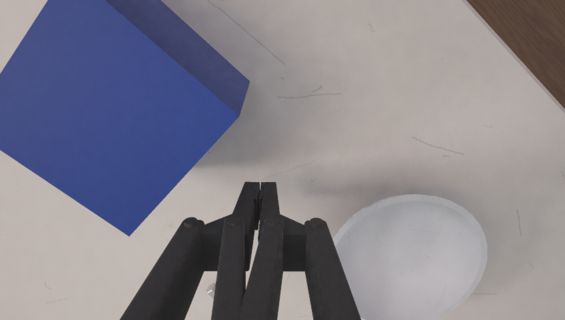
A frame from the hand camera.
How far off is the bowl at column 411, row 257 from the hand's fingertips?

Measured from the fingertips, the bowl at column 411, row 257 is 90 millimetres away.

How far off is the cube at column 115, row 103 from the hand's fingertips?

Measured from the fingertips, the cube at column 115, row 103 is 79 millimetres away.

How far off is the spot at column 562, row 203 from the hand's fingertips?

Measured from the fingertips, the spot at column 562, row 203 is 155 millimetres away.

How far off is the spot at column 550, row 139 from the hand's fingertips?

Measured from the fingertips, the spot at column 550, row 139 is 140 millimetres away.

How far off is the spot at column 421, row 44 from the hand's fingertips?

Measured from the fingertips, the spot at column 421, row 44 is 96 millimetres away.

